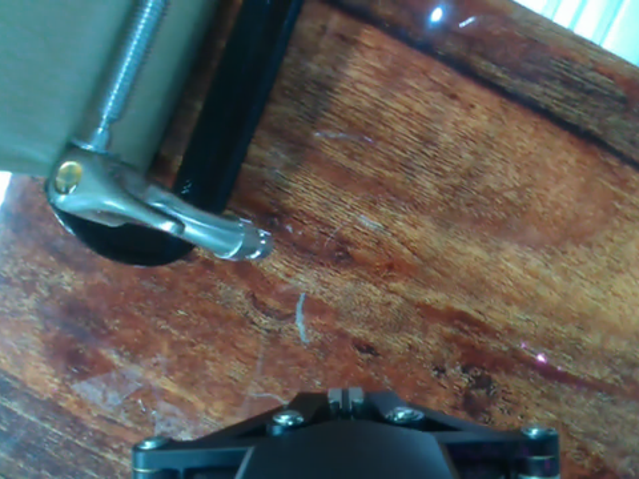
- Estimate depth: pixel [634, 391]. Measure in meters. Number only.
= 0.425
- Estimate the distance from the camera to pixel [296, 367]. Measure in meters. Number only.
= 0.441
- What depth would a depth sensor at the camera report for pixel [585, 362], in meters? Number only.
= 0.426
- Looking at this photo, what's the depth of pixel [486, 395], in meters? Number only.
= 0.432
- Looking at this photo, what's the depth of pixel [163, 241], in meters? Number only.
= 0.400
- How far away from the viewer does pixel [611, 296] sit, in meters? Number only.
= 0.422
- how far is pixel [486, 395] from pixel [296, 367] in real life
Measure in meters. Number only.
= 0.140
